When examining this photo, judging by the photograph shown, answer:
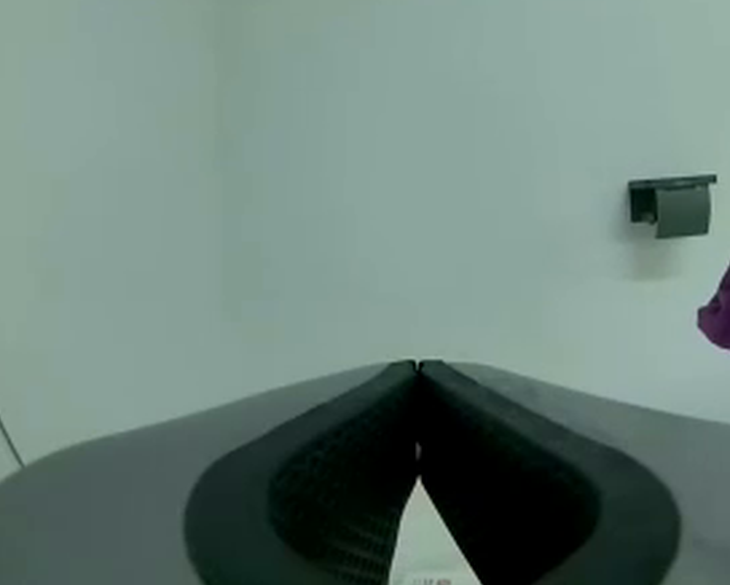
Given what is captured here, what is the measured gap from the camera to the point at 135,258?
79.1 centimetres

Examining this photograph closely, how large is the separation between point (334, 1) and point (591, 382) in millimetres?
1211

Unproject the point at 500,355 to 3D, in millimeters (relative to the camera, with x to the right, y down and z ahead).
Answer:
(331, 167, 1002)

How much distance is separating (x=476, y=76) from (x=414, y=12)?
0.787 ft

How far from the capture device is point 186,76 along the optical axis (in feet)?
2.822

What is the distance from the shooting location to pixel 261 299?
3.693ft

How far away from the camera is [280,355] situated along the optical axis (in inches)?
45.31

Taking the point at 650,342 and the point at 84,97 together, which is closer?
the point at 84,97

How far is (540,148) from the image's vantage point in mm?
857

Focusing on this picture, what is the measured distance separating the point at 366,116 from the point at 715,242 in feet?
3.122

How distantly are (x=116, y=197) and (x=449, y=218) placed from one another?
72.7 cm

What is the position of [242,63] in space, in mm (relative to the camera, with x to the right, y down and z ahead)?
(-359, -617, 987)

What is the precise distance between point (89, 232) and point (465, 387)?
78.1 cm

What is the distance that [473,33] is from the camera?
2.700ft

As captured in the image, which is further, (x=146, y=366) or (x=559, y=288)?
(x=559, y=288)

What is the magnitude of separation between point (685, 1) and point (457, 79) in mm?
667

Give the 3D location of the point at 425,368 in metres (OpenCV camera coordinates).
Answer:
(0.016, 0.022, 0.115)

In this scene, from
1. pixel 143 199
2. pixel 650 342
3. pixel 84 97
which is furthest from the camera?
pixel 650 342

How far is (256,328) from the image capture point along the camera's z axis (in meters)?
1.151

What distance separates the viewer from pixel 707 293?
2.753 feet

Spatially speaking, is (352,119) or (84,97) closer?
(84,97)

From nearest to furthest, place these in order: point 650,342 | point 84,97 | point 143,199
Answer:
point 84,97
point 143,199
point 650,342

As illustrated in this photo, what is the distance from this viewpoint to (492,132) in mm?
875
